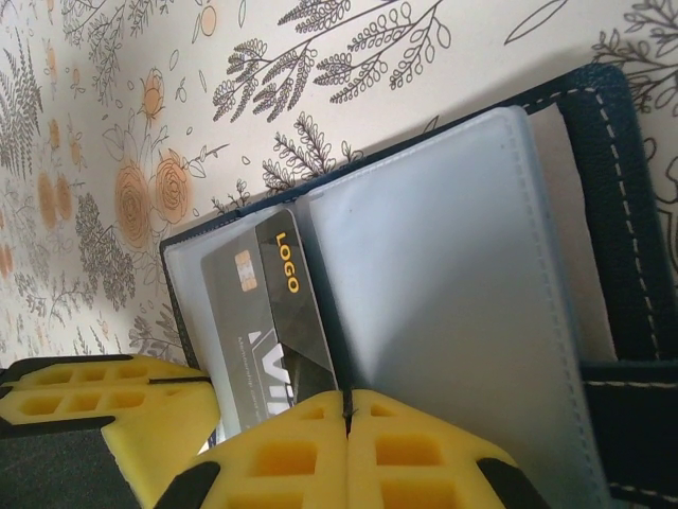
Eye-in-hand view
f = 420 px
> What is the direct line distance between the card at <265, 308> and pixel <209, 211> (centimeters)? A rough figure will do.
5cm
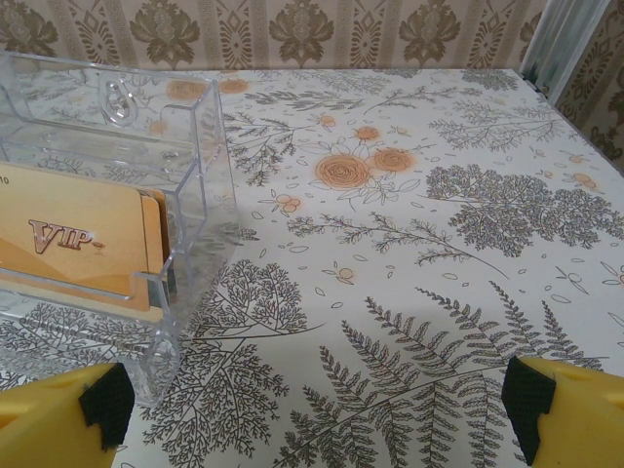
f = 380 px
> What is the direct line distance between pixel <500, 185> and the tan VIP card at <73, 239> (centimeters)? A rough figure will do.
26cm
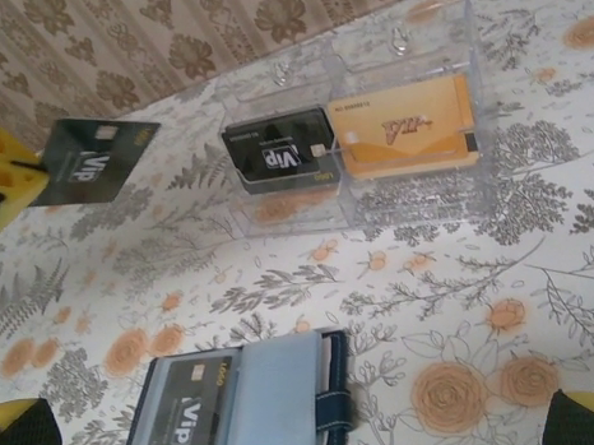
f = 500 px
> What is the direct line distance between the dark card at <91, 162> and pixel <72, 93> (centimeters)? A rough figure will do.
55cm
